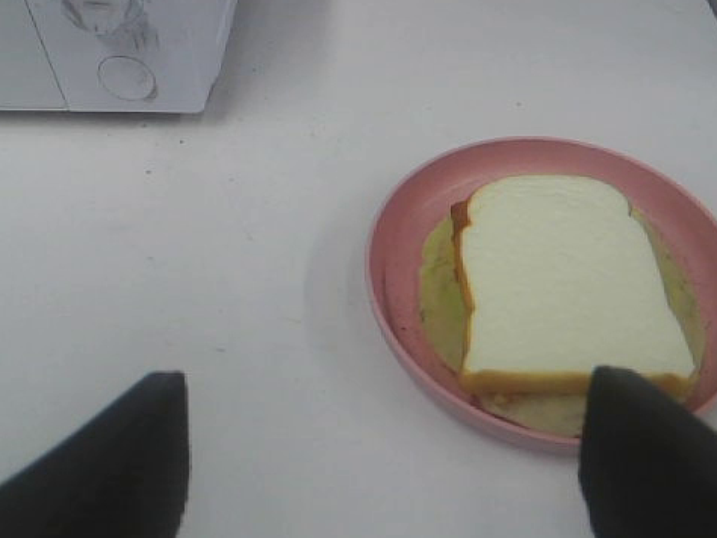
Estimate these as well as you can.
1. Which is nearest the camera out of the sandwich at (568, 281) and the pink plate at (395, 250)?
the sandwich
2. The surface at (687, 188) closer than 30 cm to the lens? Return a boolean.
false
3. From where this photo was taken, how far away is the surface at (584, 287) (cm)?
~37.8 cm
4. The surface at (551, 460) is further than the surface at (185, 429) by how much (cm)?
~25.2 cm
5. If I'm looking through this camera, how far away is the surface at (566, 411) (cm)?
~36.7 cm
